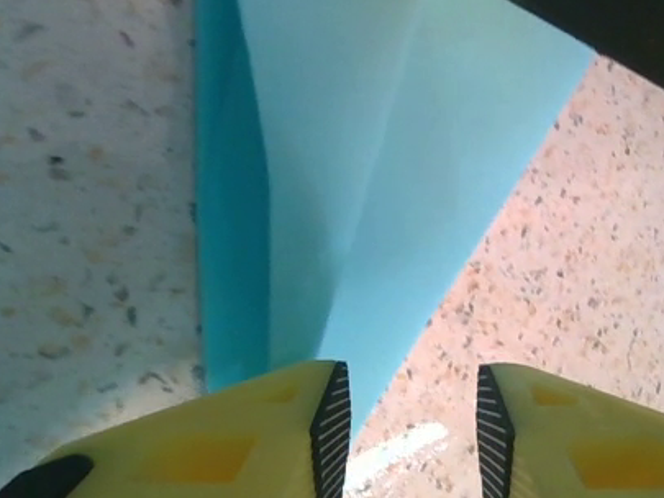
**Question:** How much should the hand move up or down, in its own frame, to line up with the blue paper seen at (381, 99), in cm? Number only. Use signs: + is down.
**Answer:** -3

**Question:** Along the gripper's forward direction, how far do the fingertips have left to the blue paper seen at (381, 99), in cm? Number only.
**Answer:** 4

